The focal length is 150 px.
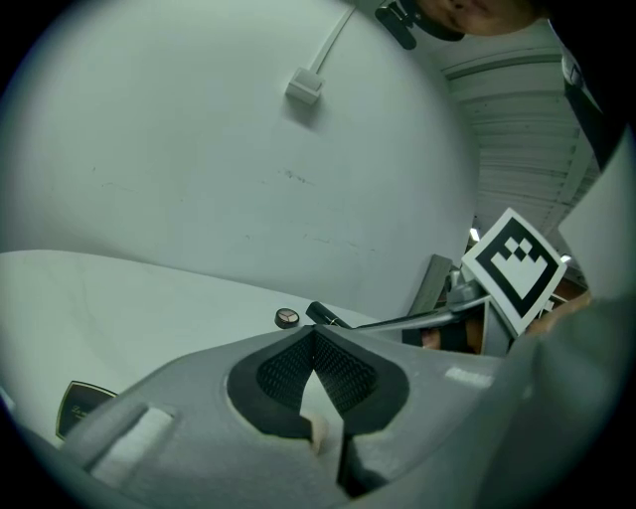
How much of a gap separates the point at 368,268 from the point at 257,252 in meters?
0.436

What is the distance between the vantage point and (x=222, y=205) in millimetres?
334

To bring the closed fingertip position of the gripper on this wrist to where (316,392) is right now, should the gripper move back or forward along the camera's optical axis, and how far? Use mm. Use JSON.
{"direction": "forward", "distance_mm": 53}

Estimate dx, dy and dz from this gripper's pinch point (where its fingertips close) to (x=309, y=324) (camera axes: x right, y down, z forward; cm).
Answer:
(-2.2, 10.8, 20.6)

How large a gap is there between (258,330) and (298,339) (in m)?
0.208

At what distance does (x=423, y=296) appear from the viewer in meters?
0.878

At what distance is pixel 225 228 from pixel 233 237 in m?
0.031

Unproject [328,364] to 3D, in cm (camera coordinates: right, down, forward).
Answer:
(0.8, 7.3, 8.4)

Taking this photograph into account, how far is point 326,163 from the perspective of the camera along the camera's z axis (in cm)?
41.4

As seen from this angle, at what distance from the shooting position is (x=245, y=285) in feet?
1.263

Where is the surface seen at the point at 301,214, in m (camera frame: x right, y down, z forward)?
(-0.042, -0.112, 0.428)

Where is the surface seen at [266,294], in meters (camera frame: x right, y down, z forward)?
(-0.130, 0.112, 0.380)

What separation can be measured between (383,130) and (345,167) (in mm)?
261

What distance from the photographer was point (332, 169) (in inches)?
16.79

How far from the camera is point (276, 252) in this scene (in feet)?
1.398

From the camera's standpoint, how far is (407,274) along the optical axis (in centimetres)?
76.9

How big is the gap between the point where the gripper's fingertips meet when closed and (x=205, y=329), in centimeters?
22.5

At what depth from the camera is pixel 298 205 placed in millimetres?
417

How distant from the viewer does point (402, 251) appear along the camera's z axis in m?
0.686

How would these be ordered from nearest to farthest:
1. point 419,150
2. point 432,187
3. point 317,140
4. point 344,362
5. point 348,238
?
1. point 344,362
2. point 317,140
3. point 348,238
4. point 419,150
5. point 432,187

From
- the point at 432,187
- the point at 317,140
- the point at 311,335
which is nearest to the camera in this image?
the point at 311,335

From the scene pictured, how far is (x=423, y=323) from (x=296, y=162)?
43.9cm

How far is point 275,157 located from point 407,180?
22.70 inches

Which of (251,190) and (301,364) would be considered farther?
(251,190)

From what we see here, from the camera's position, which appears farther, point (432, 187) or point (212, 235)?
point (432, 187)

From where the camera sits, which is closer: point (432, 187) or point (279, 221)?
point (279, 221)

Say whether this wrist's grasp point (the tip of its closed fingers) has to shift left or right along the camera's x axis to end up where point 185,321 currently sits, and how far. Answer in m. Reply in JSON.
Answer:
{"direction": "left", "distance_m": 0.230}
